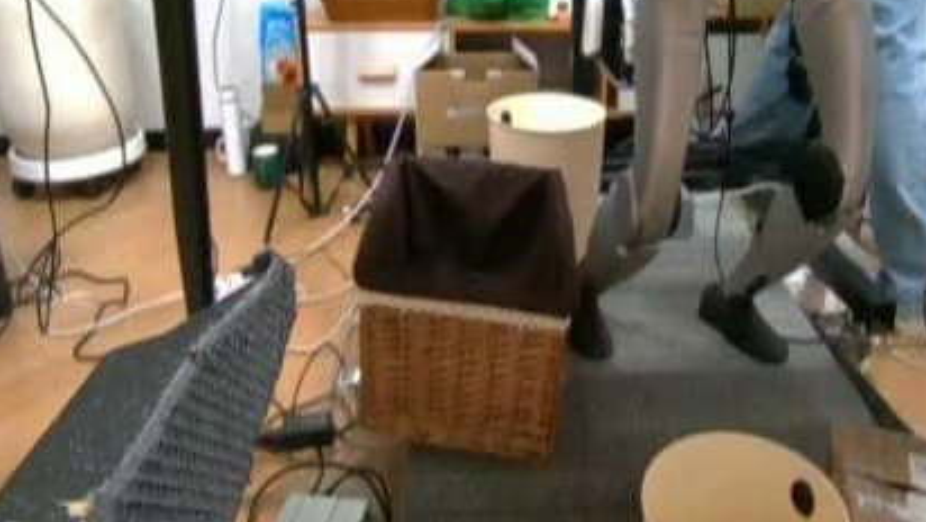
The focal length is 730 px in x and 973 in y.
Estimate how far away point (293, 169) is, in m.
2.472
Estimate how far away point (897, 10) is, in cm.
158.7
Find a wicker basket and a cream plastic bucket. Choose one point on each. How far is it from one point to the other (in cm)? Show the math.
Wicker basket: at (459, 374), depth ~ 107.4 cm
Cream plastic bucket: at (745, 520), depth ~ 91.5 cm
Difference across the image ~ 39.5 cm
Depth difference = 107.4 - 91.5 = 15.9 cm
Total distance = sqrt(difference across the image**2 + depth difference**2) = sqrt(39.5**2 + 15.9**2) = 42.6 cm
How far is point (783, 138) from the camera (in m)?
2.010
